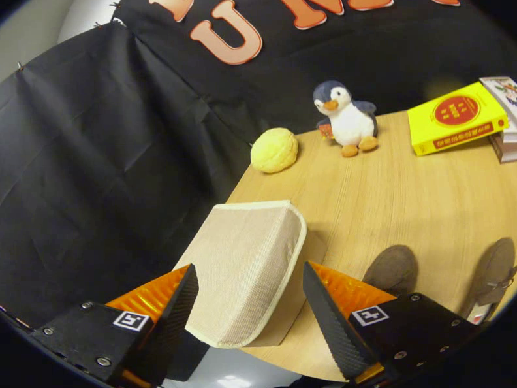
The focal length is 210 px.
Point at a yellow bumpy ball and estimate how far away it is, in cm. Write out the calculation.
Pixel: (274, 149)
Edges: (250, 150), (298, 150)
Size in pixels = 298 - 250 = 48 px
Actual size ≈ 15.9 cm
Depth = focal length × actual size / size in pixels = 210 × 15.9 / 48 = 69.6 cm
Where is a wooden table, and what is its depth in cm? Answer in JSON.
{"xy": [410, 197], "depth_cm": 34.6}
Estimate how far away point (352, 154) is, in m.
0.544
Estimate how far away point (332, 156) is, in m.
0.602
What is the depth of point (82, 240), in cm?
69.1
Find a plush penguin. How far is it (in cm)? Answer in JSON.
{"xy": [348, 115], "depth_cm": 51.9}
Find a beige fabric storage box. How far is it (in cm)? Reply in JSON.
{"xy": [240, 243], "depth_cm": 30.8}
